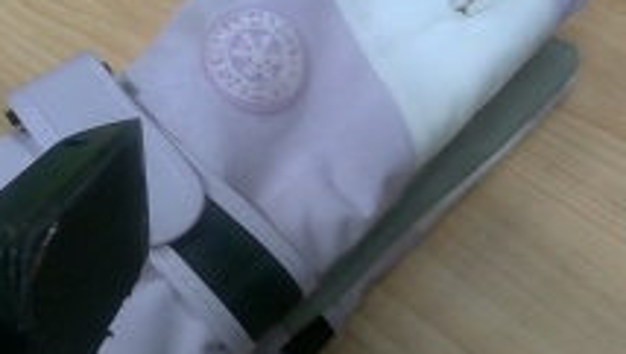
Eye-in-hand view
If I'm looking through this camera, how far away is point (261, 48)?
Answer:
17.3 cm.
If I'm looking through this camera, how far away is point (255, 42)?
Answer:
17.3 cm.
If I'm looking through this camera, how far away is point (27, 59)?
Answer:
27.4 cm.
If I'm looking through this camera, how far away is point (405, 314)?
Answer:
21.2 cm.
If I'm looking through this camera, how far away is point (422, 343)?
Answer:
20.7 cm.
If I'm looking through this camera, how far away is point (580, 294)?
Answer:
21.2 cm.
